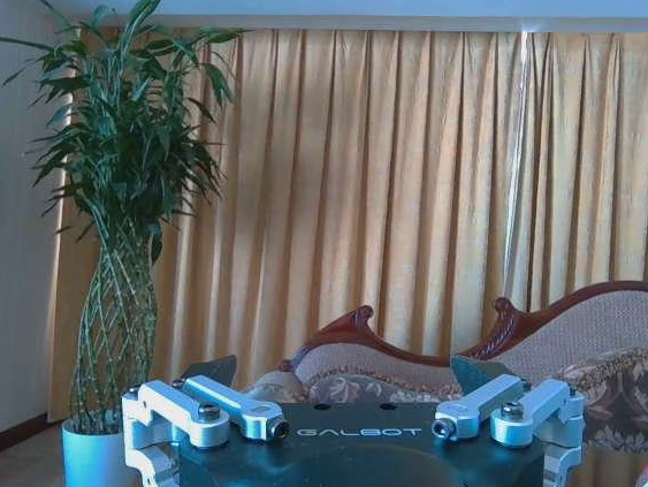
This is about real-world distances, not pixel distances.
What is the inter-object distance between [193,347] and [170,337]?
0.466 ft

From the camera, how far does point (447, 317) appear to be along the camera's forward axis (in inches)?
94.42

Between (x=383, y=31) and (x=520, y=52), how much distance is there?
734mm

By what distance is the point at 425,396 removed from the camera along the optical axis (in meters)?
1.609

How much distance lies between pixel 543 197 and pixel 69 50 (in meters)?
2.304

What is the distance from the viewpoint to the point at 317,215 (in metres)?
2.504

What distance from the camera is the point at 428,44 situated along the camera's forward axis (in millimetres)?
2477

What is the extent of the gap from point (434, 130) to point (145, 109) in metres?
1.456

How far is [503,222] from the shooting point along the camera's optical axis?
2373 millimetres

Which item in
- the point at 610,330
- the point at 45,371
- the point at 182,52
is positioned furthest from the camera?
the point at 45,371

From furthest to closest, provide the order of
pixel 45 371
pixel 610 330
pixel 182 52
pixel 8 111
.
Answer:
pixel 45 371 → pixel 8 111 → pixel 182 52 → pixel 610 330

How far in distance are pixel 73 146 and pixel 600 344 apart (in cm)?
217.2

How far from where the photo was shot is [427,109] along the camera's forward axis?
2.461 metres

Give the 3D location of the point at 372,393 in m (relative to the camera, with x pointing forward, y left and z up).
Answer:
(1.601, -0.173, -0.536)

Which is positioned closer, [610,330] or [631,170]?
[610,330]

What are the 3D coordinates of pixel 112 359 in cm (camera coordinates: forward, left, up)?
(182.4, 86.6, -47.7)

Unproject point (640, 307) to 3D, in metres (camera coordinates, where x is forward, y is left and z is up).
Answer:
(1.750, -1.235, -0.252)

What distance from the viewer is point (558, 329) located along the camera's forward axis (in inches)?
70.57

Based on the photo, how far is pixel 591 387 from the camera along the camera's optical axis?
1.535 m

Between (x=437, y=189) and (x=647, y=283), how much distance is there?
103.1cm

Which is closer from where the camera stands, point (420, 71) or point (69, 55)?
point (69, 55)

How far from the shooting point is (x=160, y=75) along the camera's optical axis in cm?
197.7

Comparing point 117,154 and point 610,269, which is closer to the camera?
point 117,154
